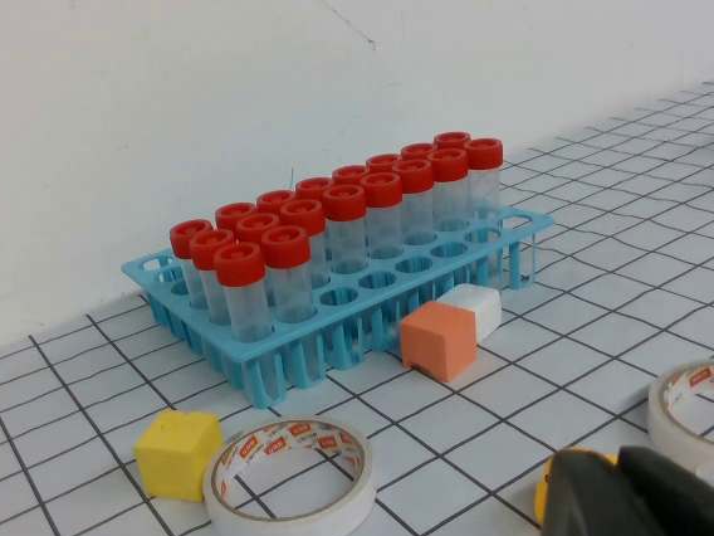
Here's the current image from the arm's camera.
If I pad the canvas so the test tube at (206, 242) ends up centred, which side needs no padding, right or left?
right
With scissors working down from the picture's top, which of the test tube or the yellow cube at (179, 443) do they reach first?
the test tube
